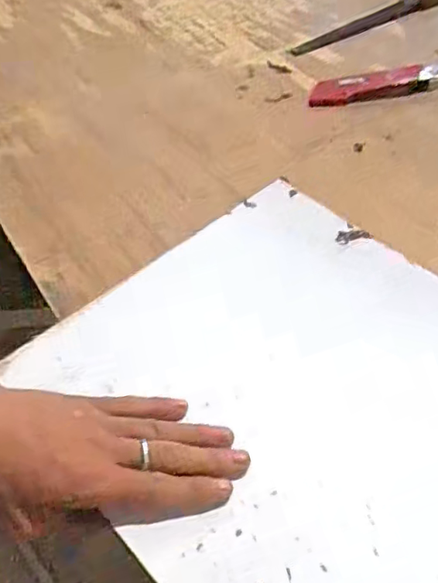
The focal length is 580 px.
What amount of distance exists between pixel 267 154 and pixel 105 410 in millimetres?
332

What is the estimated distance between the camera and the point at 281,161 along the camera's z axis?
0.586 m

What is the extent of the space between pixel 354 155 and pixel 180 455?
37.4 cm

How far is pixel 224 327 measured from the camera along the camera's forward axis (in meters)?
0.466

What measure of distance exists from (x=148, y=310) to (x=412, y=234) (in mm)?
250

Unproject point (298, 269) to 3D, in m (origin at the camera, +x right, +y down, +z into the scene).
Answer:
(0.067, -0.018, 0.483)

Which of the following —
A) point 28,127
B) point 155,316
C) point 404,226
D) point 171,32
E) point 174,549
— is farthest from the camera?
point 171,32

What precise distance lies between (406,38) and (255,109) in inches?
8.45

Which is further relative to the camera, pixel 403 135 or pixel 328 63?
pixel 328 63

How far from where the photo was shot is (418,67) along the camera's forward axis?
2.140 feet

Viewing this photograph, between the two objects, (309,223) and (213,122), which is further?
(213,122)

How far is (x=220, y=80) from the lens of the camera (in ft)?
2.271

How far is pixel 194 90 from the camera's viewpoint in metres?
0.681

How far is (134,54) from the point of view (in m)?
0.757

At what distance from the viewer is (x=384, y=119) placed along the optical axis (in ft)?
2.036

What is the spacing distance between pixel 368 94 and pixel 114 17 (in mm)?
387

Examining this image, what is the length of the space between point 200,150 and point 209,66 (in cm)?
16.7

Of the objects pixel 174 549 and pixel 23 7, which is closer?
pixel 174 549

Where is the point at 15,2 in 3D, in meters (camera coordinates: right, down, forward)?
(-0.290, -0.412, 0.849)

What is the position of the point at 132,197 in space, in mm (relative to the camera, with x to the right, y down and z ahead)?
(-88, -95, 593)

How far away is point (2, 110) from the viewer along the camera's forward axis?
672mm

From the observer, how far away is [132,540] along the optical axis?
1.128 ft

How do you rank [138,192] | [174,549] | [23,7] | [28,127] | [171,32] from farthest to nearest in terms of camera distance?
[23,7], [171,32], [28,127], [138,192], [174,549]
